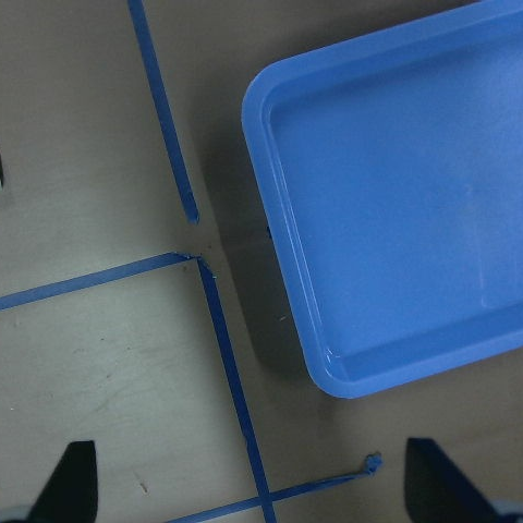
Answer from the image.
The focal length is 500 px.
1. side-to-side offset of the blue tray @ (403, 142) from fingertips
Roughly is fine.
Right 0.14 m.
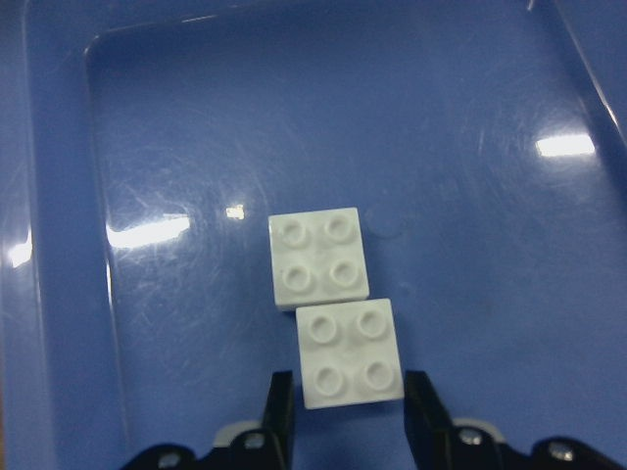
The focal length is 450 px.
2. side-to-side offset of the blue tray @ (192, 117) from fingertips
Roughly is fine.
Left 0.06 m.
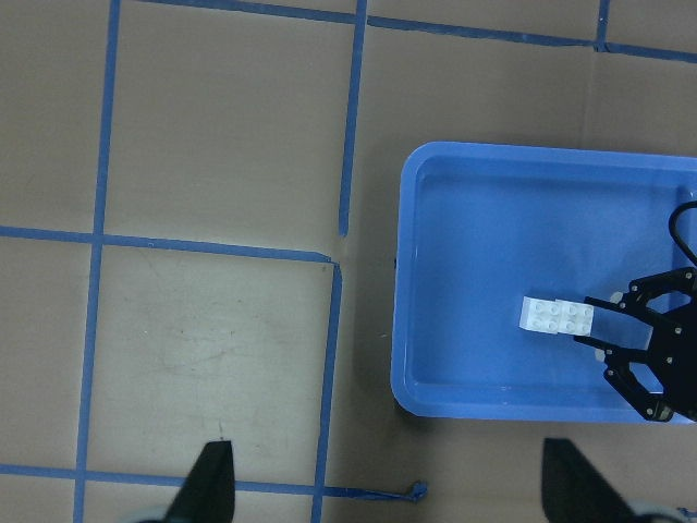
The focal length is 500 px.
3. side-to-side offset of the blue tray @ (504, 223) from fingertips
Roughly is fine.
Right 0.14 m.
